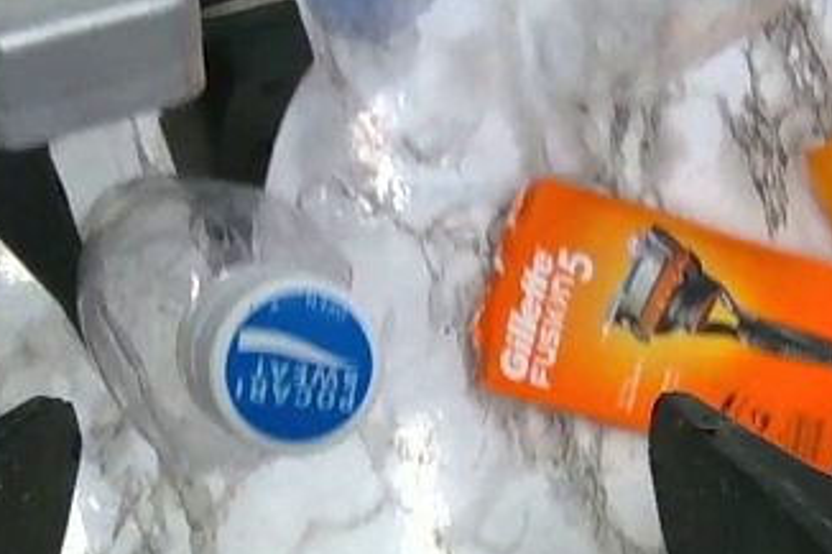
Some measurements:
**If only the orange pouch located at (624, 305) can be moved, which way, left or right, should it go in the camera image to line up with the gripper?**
Left.

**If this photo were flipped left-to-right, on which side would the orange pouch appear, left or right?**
Left.

